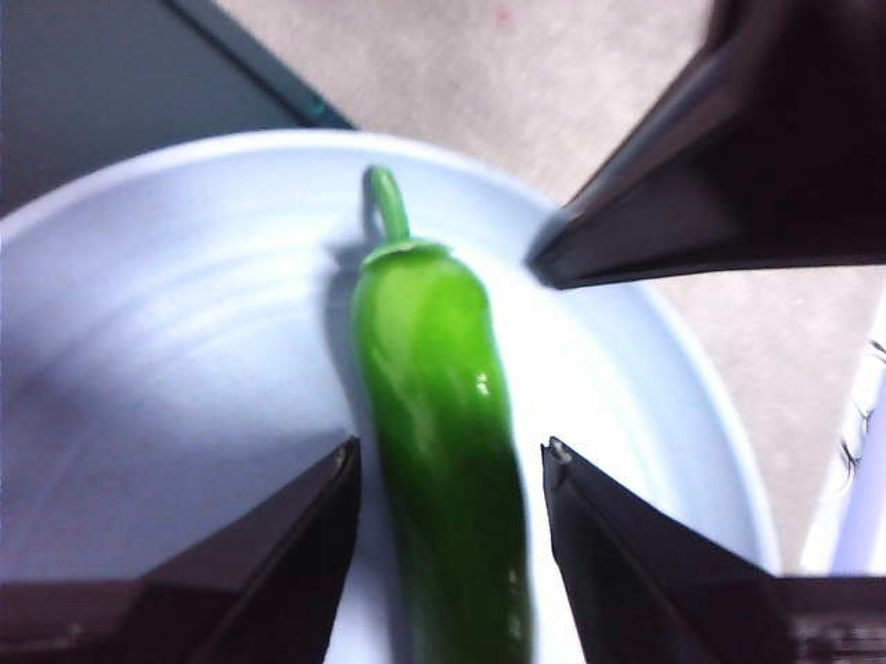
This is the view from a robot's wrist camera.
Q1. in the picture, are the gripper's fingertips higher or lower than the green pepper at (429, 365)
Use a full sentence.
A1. The gripper's fingertips are lower in the picture.

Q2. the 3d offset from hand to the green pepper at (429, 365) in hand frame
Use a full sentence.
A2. To land the fingertips on the green pepper, translate the gripper 5 mm left, 18 mm up and 8 mm forward.

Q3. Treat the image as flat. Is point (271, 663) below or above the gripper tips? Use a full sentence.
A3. Point (271, 663) appears below the gripper tips in the image.

